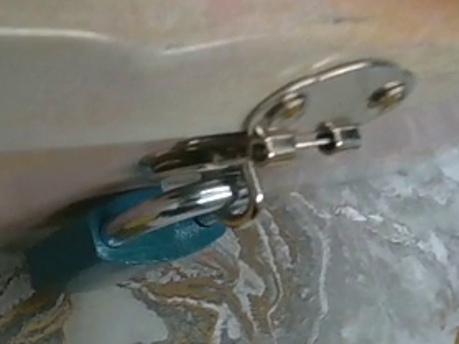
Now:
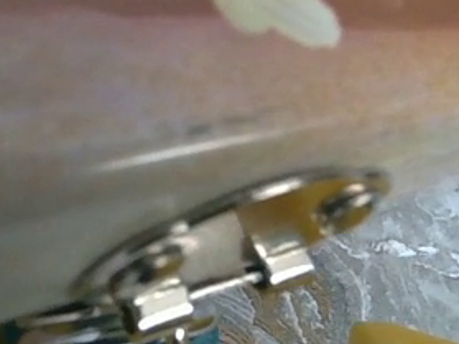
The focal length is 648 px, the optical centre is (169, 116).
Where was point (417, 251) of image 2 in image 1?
[367, 217]
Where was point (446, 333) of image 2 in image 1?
[387, 285]
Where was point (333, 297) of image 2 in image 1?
[301, 244]
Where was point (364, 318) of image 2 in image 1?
[324, 264]
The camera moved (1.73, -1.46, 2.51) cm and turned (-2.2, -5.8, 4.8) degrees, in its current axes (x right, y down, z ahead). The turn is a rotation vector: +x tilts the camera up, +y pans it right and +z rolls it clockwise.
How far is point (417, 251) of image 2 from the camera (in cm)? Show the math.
In image 1: (367, 217)
Lens distortion: small
With the camera's turn undone = (367, 217) rotated by (2.2, 5.8, -4.8) degrees = (447, 175)
Disparity in y = 175 − 251 = -76 px
Pixels from centre = 175 − 116 = 59 px
Depth = (focal length × move down − pixels from centre × move ahead) ÷ disparity = (648 × (-1.46) − 59 × 2.51) ÷ (-76) = (-946.08 − 148.09) ÷ (-76) = -1094.17 ÷ (-76) = 14.4 cm
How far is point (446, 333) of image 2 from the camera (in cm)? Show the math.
In image 1: (387, 285)
Lens distortion: small
With the camera's turn undone = (387, 285) rotated by (2.2, 5.8, -4.8) degrees = (473, 243)
Disparity in y = 243 − 333 = -90 px
Pixels from centre = 243 − 116 = 127 px
Depth = (focal length × move down − pixels from centre × move ahead) ÷ disparity = (648 × (-1.46) − 127 × 2.51) ÷ (-90) = (-946.08 − 318.77) ÷ (-90) = -1264.85 ÷ (-90) = 14.1 cm
